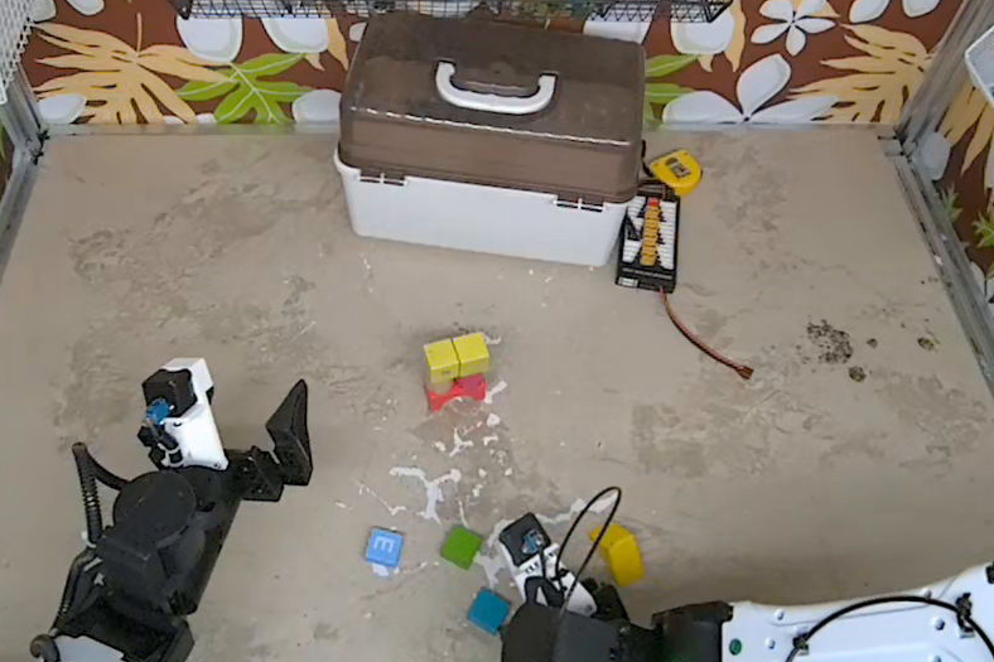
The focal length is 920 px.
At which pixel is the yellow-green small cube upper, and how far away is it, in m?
(472, 352), 0.919 m
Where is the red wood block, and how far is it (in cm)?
(462, 386), 95.5 cm
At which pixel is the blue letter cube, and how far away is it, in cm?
(384, 544), 87.0 cm
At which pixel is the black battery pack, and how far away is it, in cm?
(646, 235), 109.5 cm
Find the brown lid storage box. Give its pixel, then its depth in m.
(510, 139), 0.935 m
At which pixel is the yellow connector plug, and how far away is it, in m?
(678, 169), 1.161 m
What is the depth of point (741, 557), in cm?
87.7
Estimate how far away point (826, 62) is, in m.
1.188
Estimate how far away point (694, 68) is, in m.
1.190
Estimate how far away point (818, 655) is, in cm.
53.1
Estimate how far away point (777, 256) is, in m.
1.103
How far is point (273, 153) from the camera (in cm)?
120.4
